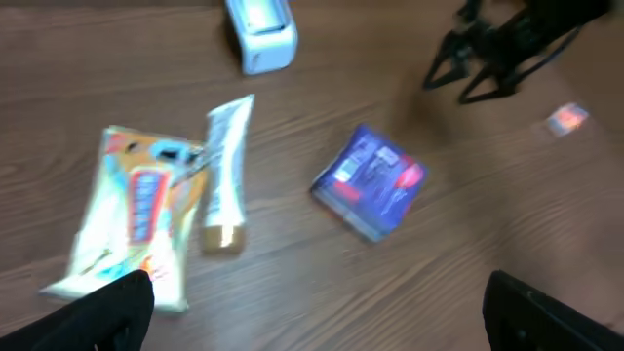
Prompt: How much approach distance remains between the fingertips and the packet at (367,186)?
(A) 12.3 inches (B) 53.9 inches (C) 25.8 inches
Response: A

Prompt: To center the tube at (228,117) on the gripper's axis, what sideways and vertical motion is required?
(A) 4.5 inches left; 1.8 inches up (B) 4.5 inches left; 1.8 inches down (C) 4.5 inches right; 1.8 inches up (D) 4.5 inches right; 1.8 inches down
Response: B

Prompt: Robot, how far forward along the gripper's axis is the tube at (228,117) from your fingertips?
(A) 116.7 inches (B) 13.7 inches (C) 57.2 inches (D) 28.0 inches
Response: B

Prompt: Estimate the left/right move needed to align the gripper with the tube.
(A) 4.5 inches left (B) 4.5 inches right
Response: A

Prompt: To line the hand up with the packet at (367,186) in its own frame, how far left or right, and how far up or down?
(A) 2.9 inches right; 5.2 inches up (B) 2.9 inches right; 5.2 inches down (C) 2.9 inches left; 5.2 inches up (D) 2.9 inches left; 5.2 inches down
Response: B

